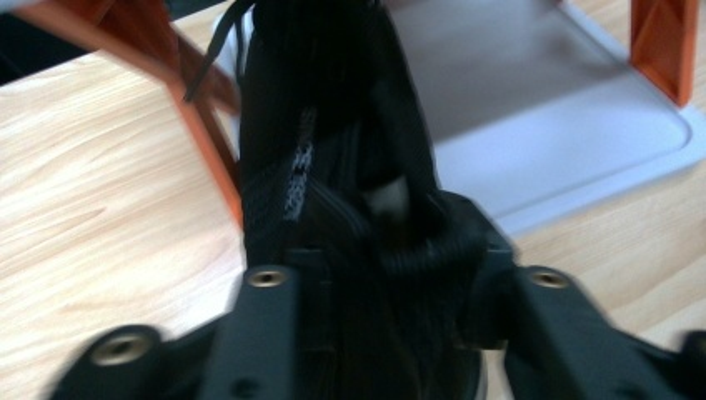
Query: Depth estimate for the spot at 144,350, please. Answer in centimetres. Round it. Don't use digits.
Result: six centimetres
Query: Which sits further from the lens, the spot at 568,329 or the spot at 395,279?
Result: the spot at 395,279
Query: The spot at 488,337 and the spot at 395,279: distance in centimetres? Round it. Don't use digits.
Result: two centimetres
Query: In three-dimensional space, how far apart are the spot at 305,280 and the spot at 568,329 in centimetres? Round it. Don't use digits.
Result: five centimetres
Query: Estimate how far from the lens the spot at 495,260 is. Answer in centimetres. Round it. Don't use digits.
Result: seven centimetres
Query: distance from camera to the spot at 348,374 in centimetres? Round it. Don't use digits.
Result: eight centimetres
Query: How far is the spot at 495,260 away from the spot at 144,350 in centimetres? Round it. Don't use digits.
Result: seven centimetres
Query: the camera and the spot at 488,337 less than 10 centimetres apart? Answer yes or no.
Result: yes
